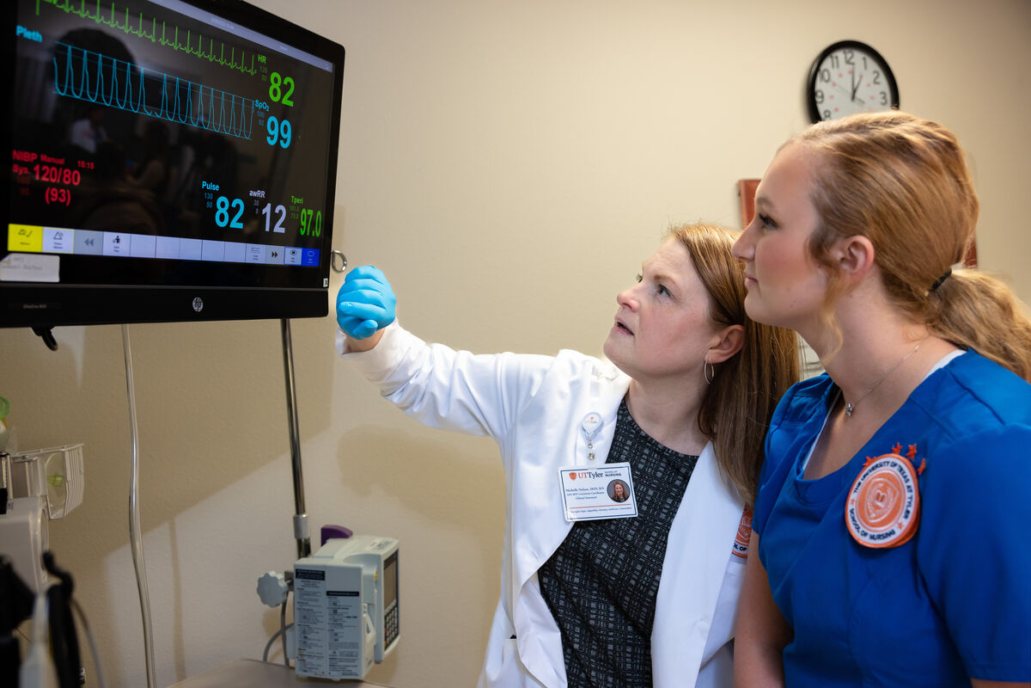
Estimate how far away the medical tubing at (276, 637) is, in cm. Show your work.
Endpoints: (287, 624), (287, 664)
True size ≈ 8.3 cm
Size in pixels = 664 − 624 = 40 px
Focal length ≈ 750 px
Distance = focal length × true size ÷ size in pixels = 750 × 8.3 ÷ 40 = 155.6 cm
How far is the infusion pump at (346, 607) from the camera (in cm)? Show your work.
Endpoints: (349, 537), (348, 680)
True size ≈ 26.9 cm
Size in pixels = √((349 − 348)² + (680 − 537)²) = 143 px
Distance = focal length × true size ÷ size in pixels = 750 × 26.9 ÷ 143 = 141.1 cm
